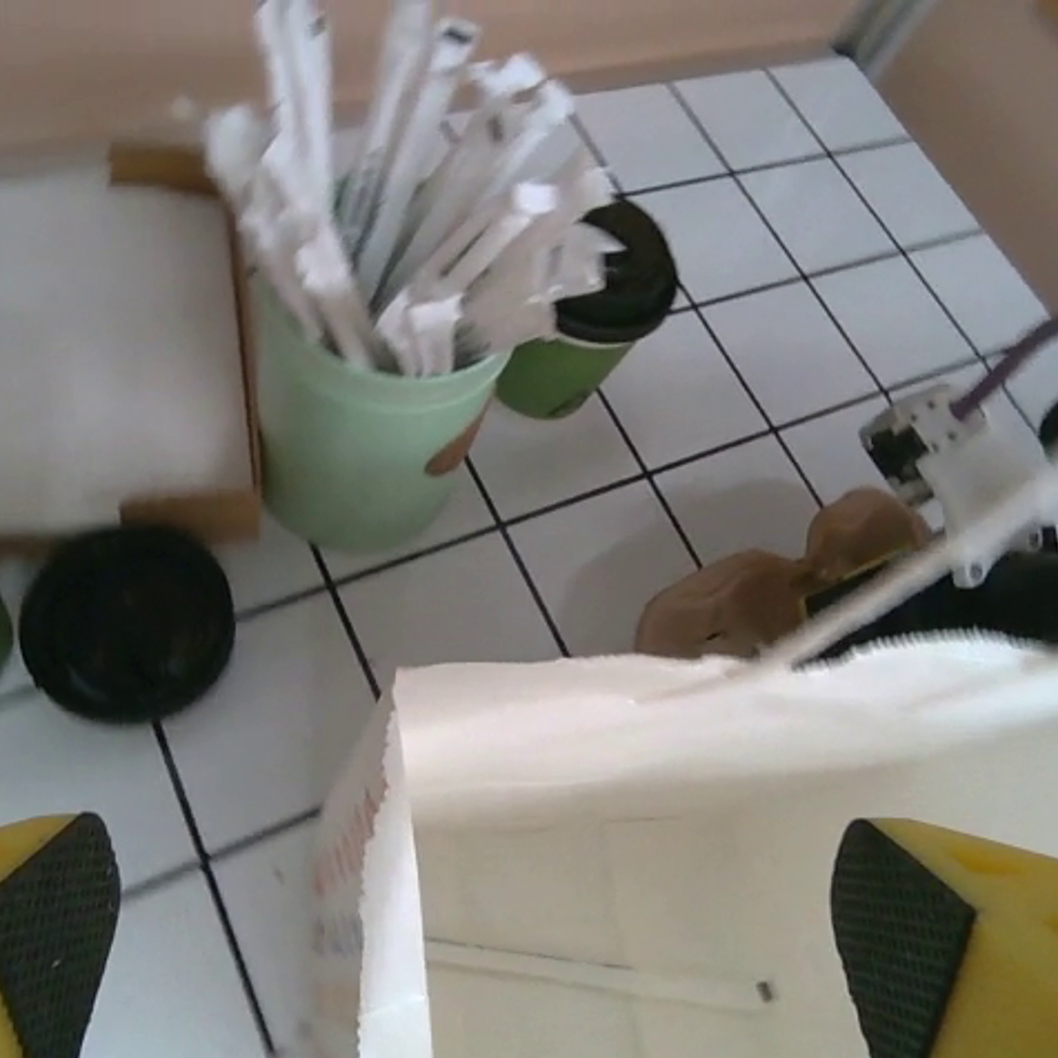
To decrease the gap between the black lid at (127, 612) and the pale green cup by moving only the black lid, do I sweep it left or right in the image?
Right.

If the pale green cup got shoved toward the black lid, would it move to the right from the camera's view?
No.

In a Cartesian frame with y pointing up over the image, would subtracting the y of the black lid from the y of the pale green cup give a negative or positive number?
Positive.

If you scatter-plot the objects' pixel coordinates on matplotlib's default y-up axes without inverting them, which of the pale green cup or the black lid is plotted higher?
The black lid.

